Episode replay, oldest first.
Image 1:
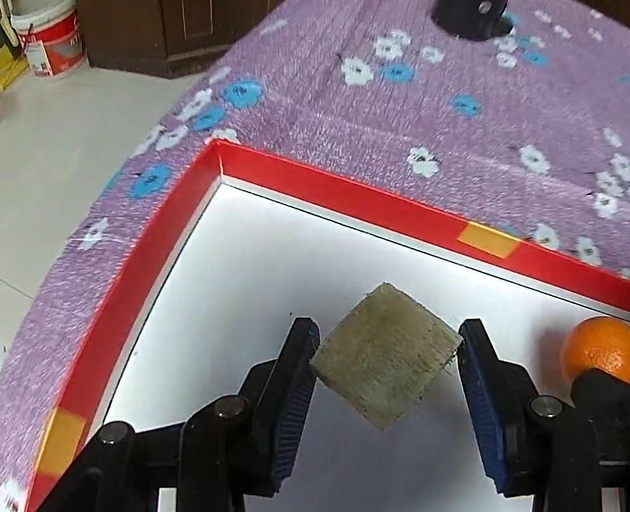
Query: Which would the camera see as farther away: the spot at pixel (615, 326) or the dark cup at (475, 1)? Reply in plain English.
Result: It's the dark cup at (475, 1).
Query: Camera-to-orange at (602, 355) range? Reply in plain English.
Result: Approximately 4.7 inches.
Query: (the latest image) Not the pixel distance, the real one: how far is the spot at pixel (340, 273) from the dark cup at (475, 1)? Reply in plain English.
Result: Approximately 9.9 inches.
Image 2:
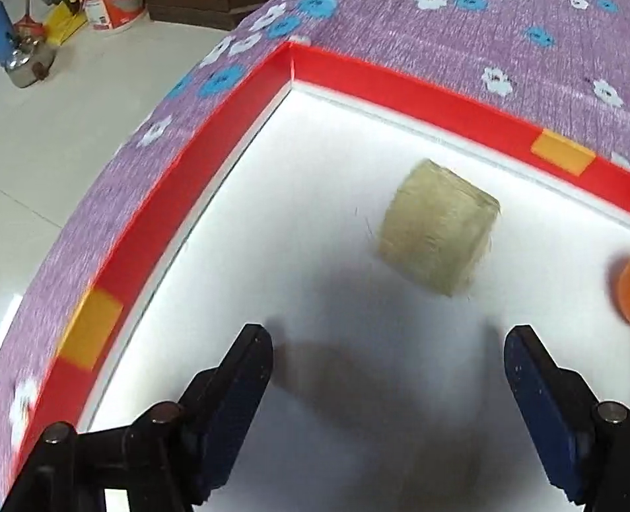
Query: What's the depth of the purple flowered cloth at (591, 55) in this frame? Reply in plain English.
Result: The depth is 7.8 inches.
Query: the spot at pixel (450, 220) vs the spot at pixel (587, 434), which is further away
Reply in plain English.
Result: The spot at pixel (450, 220) is the farther one.
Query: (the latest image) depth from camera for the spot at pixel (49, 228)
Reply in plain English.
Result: Depth: 39.7 inches.
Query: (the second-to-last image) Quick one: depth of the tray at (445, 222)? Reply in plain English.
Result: That's 6.3 inches.
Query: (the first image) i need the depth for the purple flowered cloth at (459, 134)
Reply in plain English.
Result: The purple flowered cloth at (459, 134) sits about 8.9 inches away.
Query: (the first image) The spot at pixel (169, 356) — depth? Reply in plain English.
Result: Looks like 5.8 inches.
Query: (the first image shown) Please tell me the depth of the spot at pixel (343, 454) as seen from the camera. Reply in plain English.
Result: That's 5.3 inches.
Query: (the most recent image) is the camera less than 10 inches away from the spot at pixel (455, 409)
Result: Yes.
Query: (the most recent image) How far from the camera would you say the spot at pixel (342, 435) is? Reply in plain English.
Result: Maybe 4.6 inches.
